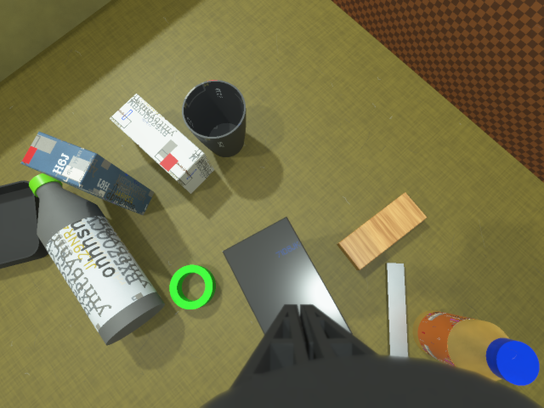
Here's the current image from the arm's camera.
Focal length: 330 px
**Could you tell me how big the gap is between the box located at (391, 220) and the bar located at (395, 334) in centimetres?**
1.3

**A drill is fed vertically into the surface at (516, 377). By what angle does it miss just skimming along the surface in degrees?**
90

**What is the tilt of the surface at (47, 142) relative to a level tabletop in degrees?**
0

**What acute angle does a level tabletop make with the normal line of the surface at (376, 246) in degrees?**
90

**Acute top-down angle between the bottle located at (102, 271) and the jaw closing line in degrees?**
52

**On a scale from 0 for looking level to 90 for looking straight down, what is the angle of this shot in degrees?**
77

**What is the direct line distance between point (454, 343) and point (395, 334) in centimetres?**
8.7

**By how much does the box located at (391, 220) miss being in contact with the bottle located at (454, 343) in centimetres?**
8.0

